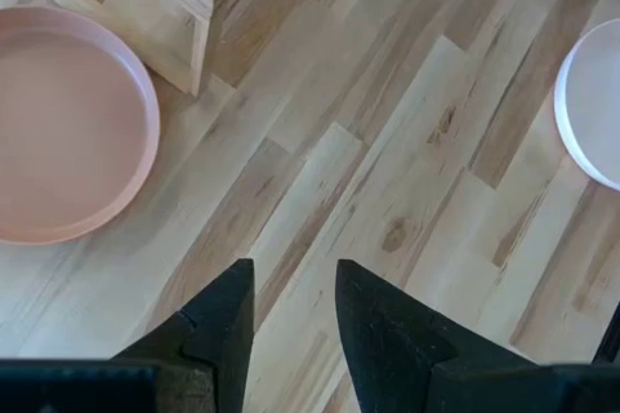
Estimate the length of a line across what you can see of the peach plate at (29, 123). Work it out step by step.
Real size ≈ 18.5 cm
Edge pixels: (30, 7), (30, 243)
Size in the image = 243 - 7 = 236 px
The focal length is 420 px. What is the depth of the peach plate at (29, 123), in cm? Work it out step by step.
Distance from the camera = focal length * real size / size in the image = 420 * 18.5 / 236 = 32.9 cm
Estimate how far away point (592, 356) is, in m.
0.42
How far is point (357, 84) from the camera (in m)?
0.40
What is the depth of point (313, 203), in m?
0.38
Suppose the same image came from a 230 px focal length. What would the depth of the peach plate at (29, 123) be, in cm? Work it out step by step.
Distance from the camera = focal length * real size / size in the image = 230 * 18.5 / 236 = 18.0 cm
